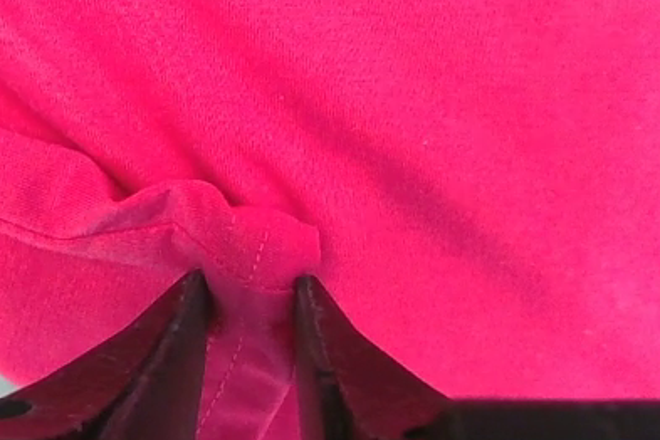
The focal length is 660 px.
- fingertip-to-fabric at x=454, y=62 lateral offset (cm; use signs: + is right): +4.1
